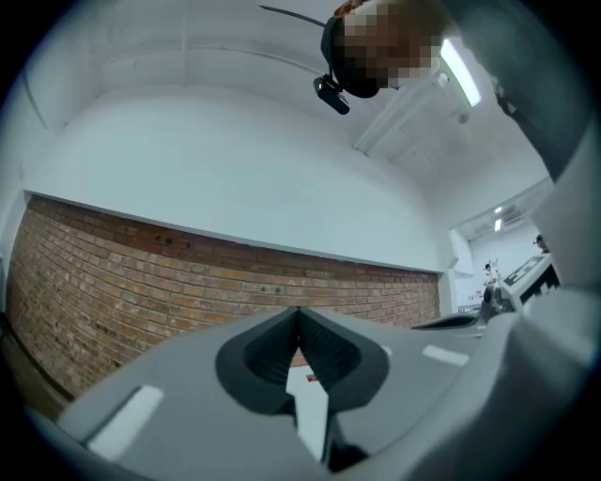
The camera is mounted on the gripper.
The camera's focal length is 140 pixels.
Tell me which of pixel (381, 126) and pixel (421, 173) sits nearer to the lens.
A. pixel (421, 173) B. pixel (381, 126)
B. pixel (381, 126)
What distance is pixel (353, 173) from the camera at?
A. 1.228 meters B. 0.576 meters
A. 1.228 meters
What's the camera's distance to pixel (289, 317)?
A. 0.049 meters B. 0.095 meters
B. 0.095 meters
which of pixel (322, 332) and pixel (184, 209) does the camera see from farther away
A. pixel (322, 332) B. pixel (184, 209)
B. pixel (184, 209)
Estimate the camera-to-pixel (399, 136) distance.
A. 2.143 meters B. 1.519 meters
B. 1.519 meters
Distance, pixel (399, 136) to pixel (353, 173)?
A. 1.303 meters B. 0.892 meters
A. 1.303 meters
